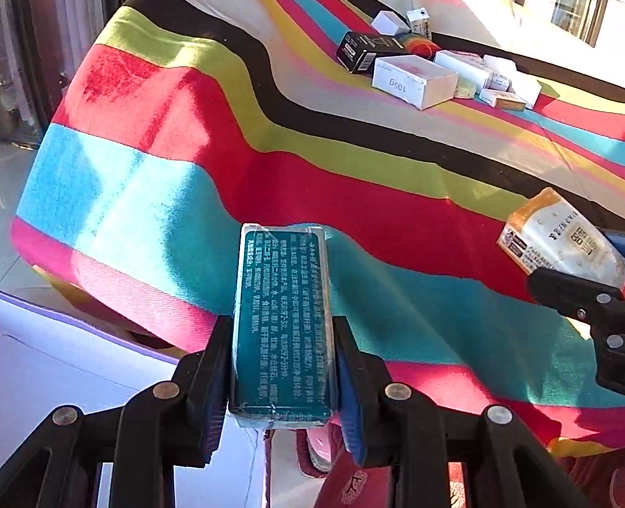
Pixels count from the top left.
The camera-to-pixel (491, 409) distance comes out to 7.2 centimetres.
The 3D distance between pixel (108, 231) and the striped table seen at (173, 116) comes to 7.1 centimetres.
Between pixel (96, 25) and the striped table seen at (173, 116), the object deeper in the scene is pixel (96, 25).
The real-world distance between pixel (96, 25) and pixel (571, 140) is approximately 129.6 centimetres.
